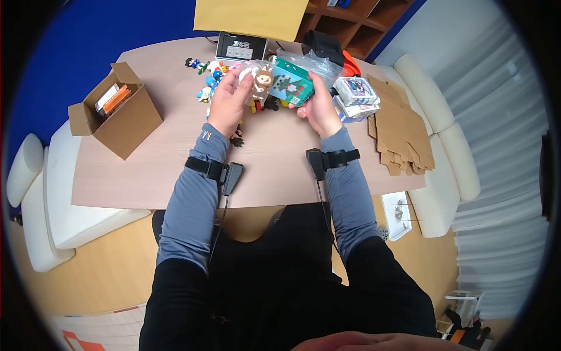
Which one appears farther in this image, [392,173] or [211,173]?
[392,173]

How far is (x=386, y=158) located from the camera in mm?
516

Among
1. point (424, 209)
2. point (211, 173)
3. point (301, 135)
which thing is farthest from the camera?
point (424, 209)

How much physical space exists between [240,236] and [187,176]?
3.593 ft

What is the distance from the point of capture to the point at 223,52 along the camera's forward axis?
0.45 meters

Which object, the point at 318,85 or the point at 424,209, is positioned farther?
the point at 424,209

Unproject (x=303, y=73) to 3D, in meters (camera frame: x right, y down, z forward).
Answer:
(0.051, -0.217, 0.338)

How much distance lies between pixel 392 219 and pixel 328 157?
1.44 metres

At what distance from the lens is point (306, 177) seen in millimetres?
449

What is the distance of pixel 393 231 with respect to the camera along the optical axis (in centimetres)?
134.7

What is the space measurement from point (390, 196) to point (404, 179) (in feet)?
3.43

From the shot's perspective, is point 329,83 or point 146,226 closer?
point 329,83

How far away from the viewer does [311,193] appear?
442 mm

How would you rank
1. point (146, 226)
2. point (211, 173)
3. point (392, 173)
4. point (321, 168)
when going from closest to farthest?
point (211, 173), point (321, 168), point (392, 173), point (146, 226)

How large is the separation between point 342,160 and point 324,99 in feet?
0.43

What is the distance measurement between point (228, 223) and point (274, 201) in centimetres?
80.7

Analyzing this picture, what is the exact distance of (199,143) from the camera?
0.31 meters

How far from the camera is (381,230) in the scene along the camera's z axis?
134.2cm

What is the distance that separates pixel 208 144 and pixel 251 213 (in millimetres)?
936

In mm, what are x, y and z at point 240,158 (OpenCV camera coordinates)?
(-93, -41, 418)

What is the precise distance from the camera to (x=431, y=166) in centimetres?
54.7

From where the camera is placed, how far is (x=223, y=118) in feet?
1.00

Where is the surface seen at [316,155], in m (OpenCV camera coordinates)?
(0.081, -0.044, 0.382)
